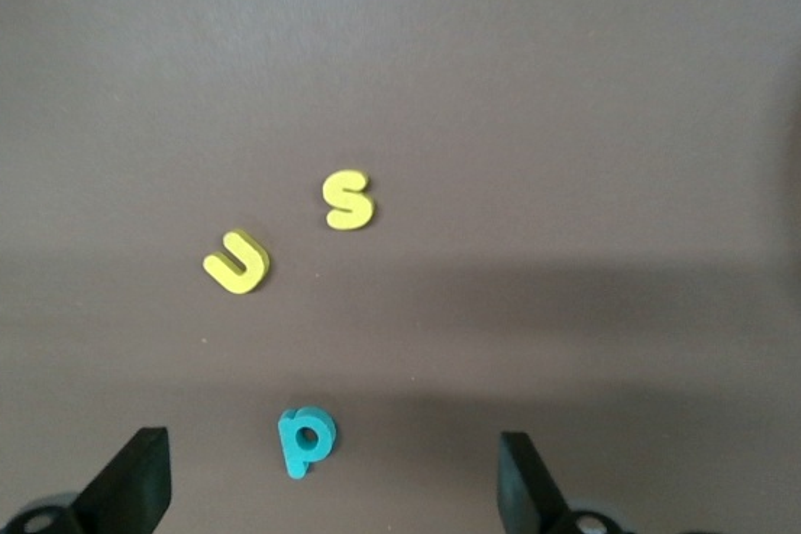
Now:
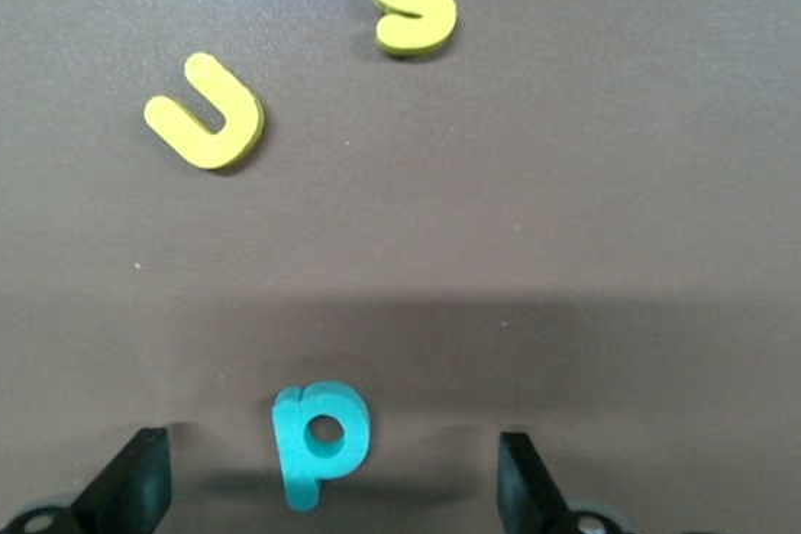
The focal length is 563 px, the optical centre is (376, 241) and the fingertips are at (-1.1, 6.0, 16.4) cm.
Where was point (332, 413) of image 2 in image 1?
[310, 426]
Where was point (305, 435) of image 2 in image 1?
[296, 438]
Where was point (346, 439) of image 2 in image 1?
[320, 440]
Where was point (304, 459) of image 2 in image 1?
[296, 451]
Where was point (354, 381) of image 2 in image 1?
[326, 407]
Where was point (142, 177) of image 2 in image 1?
[203, 296]
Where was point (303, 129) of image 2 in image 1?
[292, 269]
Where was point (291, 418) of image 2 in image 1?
[288, 429]
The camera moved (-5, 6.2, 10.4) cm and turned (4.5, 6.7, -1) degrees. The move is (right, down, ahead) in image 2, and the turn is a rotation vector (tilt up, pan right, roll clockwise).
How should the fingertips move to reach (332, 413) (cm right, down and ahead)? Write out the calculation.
Match in image 1: (310, 426)
Lens distortion: small
Corrected for the turn = (310, 426) rotated by (-4.5, -6.7, 1) degrees = (235, 479)
Shift in x = 235 - 332 = -97 px
Pixels from centre = 235 - 376 = -141 px
Depth = (focal length × move right - pixels from centre × move ahead) / shift = (563 × (-5) - (-141) × 10.4) / (-97) = (-2815 - (-1466.4)) / (-97) = -1348.6 / (-97) = 13.9 cm
Right of the camera = (x - centre x) × depth / focal length = (332 - 376) × 13.9 / 563 = -1.1 cm
Down from the camera = (y - centre y) × depth / focal length = (413 - 241) × 13.9 / 563 = 4.2 cm
Offset = (right, down, depth) - fingertips = (-1.1, 4.2, 13.9) - (-1.1, 6.0, 16.4) = (0.0, -1.8, -2.5) cm
Between the fingers? no
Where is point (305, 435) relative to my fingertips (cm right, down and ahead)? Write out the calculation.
Match in image 1: (296, 438)
Lens distortion: small
Corrected for the turn = (296, 438) rotated by (-4.5, -6.7, 1) degrees = (220, 493)
Shift in x = 220 - 305 = -85 px
Pixels from centre = 220 - 376 = -156 px
Depth = (focal length × move right - pixels from centre × move ahead) / shift = (563 × (-5) - (-156) × 10.4) / (-85) = (-2815 - (-1622.4)) / (-85) = -1192.6 / (-85) = 14.0 cm
Right of the camera = (x - centre x) × depth / focal length = (305 - 376) × 14.0 / 563 = -1.8 cm
Down from the camera = (y - centre y) × depth / focal length = (435 - 241) × 14.0 / 563 = 4.8 cm
Offset = (right, down, depth) - fingertips = (-1.8, 4.8, 14.0) - (-1.1, 6.0, 16.4) = (-0.7, -1.2, -2.4) cm
Between the fingers? maybe
